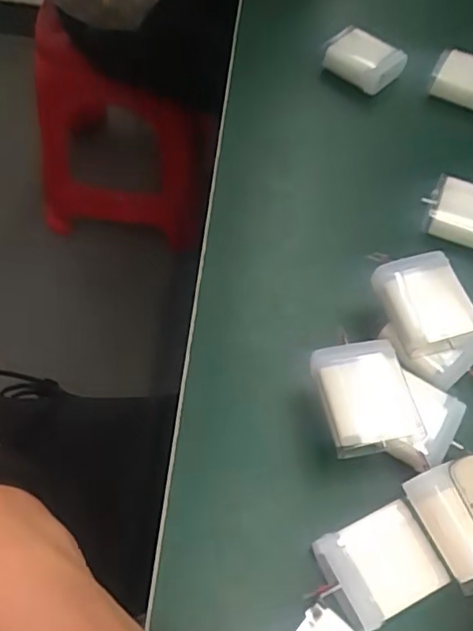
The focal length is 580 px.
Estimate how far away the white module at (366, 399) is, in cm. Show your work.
Edges: (345, 344), (381, 451)
Real span: about 5.5 cm
Apparent span = sqrt((381 - 345)^2 + (451 - 344)^2) = 113 px
Depth = focal length * real span / apparent span = 580 * 5.5 / 113 = 28.2 cm
